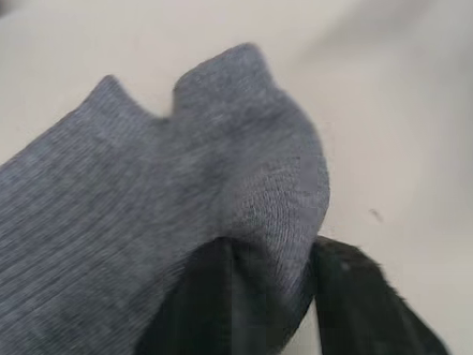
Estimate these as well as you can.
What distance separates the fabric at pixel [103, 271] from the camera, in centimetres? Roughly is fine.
~10 cm
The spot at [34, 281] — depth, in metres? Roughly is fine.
~0.09 m
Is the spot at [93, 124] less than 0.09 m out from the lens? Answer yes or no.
No
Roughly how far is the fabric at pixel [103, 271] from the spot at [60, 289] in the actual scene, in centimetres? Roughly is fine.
~1 cm
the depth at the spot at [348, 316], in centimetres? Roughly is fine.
~7 cm
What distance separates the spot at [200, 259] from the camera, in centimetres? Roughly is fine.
~8 cm
